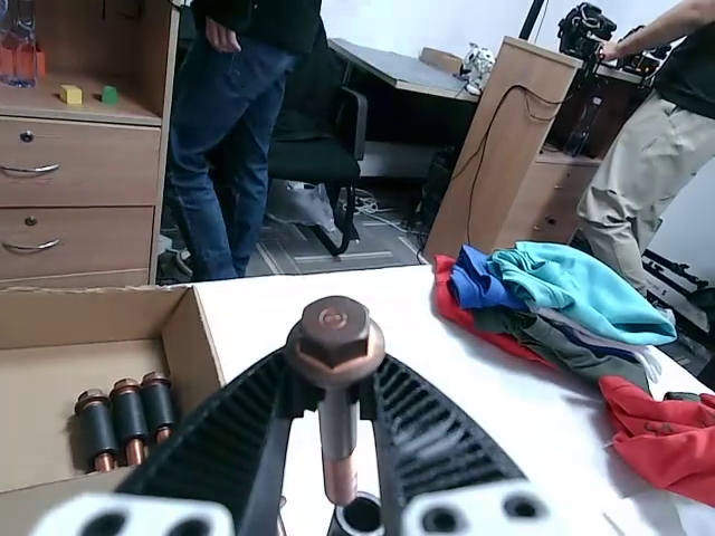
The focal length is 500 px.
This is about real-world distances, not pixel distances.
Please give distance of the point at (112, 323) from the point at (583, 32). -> 167cm
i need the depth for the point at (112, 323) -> 39cm
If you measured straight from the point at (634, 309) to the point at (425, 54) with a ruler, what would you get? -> 234cm
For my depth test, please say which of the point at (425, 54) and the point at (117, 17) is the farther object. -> the point at (425, 54)
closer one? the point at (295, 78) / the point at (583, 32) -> the point at (583, 32)
